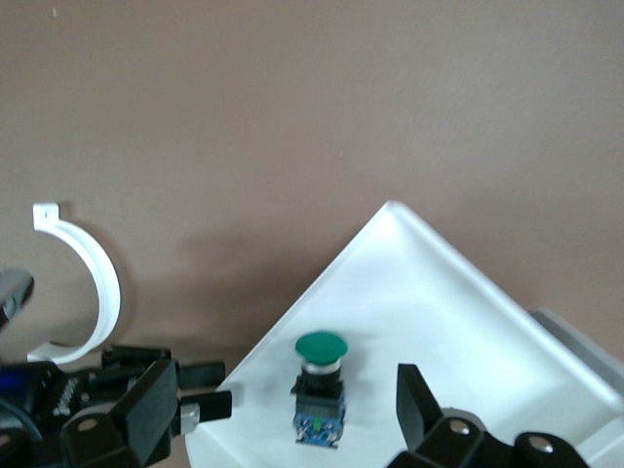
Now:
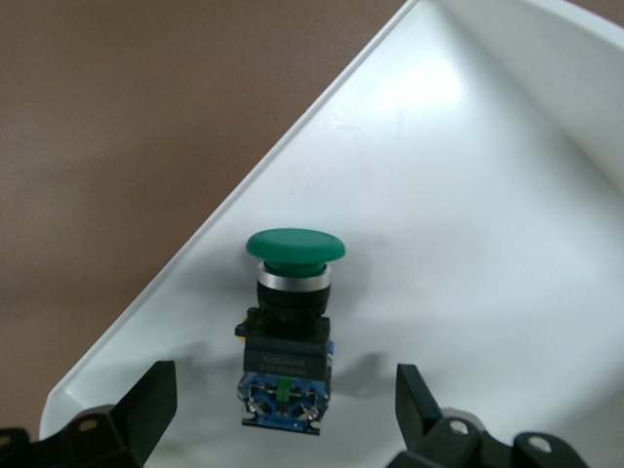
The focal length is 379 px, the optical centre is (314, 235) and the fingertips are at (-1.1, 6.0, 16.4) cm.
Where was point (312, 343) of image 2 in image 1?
[331, 399]
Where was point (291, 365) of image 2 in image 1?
[320, 411]
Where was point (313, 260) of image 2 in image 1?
[330, 356]
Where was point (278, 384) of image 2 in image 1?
[314, 421]
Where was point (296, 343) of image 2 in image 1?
[323, 399]
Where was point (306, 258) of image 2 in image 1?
[327, 355]
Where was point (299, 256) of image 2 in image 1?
[323, 354]
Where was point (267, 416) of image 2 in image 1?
[309, 438]
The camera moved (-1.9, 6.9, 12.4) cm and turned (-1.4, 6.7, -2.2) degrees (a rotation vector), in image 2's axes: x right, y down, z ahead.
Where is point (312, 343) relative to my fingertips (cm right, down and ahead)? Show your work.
Same point in image 1: (331, 399)
Lens distortion: small
Without the rotation = (331, 399) rotated by (1.4, -6.7, 2.2) degrees = (281, 388)
Shift in y = 388 - 343 = 45 px
Pixels from centre = 388 - 235 = 153 px
Depth = (focal length * move down - pixels from centre * move ahead) / shift = (379 * 6.9 - 153 * 12.4) / 45 = (2615.1 - 1897.2) / 45 = 717.9 / 45 = 16.0 cm
Right of the camera = (x - centre x) * depth / focal length = (312 - 314) * 16.0 / 379 = -0.1 cm
Down from the camera = (y - centre y) * depth / focal length = (343 - 235) * 16.0 / 379 = 4.6 cm
From the fingertips = (right, down, depth) - fingertips = (-0.1, 4.6, 16.0) - (-1.1, 6.0, 16.4) = (1.0, -1.4, -0.4) cm
Is that point where the fingertips would close? maybe
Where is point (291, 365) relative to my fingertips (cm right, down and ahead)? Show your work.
Same point in image 1: (320, 411)
Lens distortion: small
Without the rotation = (320, 411) rotated by (1.4, -6.7, 2.2) degrees = (269, 400)
Shift in y = 400 - 365 = 35 px
Pixels from centre = 400 - 235 = 165 px
Depth = (focal length * move down - pixels from centre * move ahead) / shift = (379 * 6.9 - 165 * 12.4) / 35 = (2615.1 - 2046) / 35 = 569.1 / 35 = 16.3 cm
Right of the camera = (x - centre x) * depth / focal length = (291 - 314) * 16.3 / 379 = -1.0 cm
Down from the camera = (y - centre y) * depth / focal length = (365 - 235) * 16.3 / 379 = 5.6 cm
From the fingertips = (right, down, depth) - fingertips = (-1.0, 5.6, 16.3) - (-1.1, 6.0, 16.4) = (0.1, -0.4, -0.1) cm
Is that point where the fingertips would close? yes
